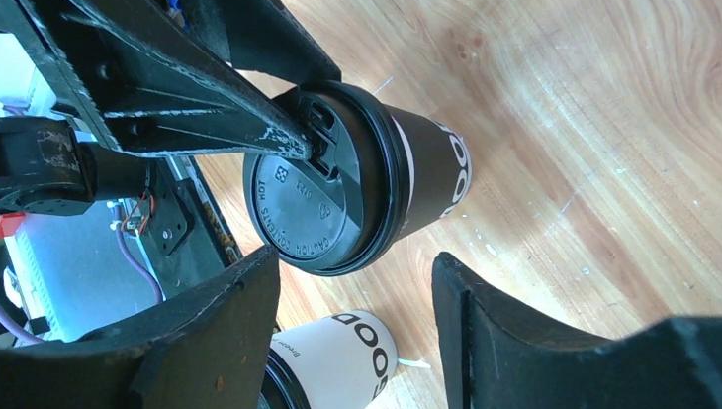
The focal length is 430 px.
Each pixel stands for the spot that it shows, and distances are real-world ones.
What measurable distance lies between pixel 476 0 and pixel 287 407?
251mm

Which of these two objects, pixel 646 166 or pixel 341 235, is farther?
pixel 646 166

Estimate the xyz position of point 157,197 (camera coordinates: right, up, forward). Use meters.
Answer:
(-0.224, 0.008, 0.472)

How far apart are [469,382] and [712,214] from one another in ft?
0.599

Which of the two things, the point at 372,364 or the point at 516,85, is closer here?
the point at 516,85

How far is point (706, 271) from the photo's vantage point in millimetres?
198

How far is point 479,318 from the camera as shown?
0.083m

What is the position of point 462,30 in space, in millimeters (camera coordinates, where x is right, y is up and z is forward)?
(62, 106, 257)

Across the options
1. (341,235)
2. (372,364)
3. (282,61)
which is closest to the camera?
(341,235)

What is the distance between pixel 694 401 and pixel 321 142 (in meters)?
0.156

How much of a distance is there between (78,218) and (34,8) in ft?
1.934

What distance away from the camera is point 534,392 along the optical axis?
52 millimetres

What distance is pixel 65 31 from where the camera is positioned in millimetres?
137

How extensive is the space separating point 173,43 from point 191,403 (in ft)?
0.386

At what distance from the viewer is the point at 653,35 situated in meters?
0.200

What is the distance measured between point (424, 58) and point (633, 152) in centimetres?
13.4

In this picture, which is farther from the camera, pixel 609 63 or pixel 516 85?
pixel 516 85

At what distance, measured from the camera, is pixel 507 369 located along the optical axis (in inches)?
2.42

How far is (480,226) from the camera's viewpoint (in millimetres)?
263

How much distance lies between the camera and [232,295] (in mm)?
100

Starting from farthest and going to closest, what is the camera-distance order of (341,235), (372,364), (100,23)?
(372,364) > (341,235) > (100,23)

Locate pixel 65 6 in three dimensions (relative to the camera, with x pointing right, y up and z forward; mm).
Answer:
(-91, 61, 133)

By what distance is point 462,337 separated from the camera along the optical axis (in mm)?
92
